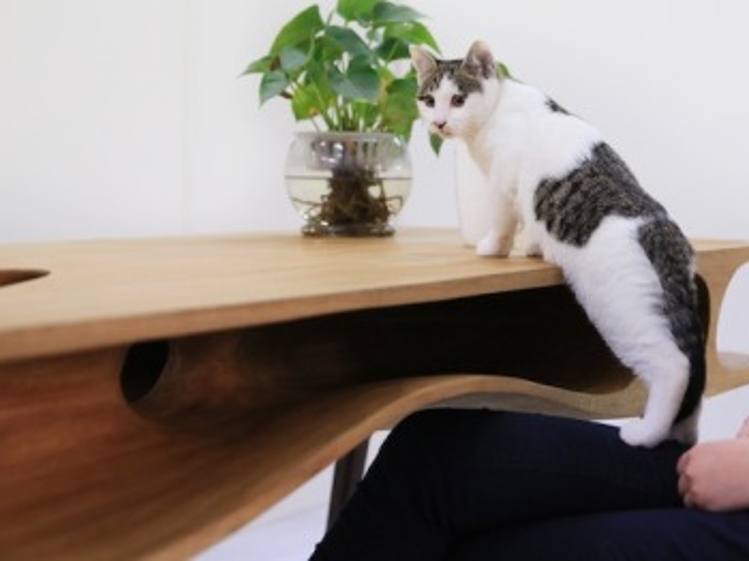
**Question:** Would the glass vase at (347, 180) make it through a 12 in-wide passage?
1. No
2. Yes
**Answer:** 2

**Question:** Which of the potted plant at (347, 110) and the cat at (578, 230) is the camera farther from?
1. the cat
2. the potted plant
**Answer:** 2

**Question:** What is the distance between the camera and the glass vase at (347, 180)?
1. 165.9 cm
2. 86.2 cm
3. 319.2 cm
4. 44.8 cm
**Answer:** 1

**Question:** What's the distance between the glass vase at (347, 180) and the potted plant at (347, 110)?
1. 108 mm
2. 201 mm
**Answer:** 1

